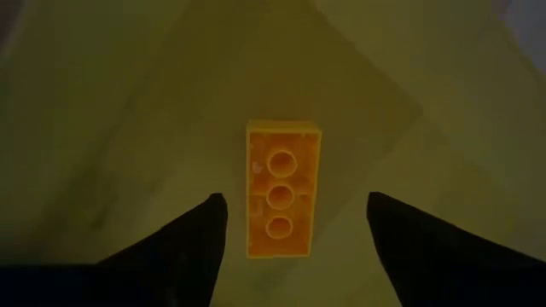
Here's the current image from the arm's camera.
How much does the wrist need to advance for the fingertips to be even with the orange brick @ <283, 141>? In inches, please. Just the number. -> 0.5
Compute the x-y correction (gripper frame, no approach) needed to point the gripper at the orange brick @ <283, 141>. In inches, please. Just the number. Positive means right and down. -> (-0.3, -0.8)
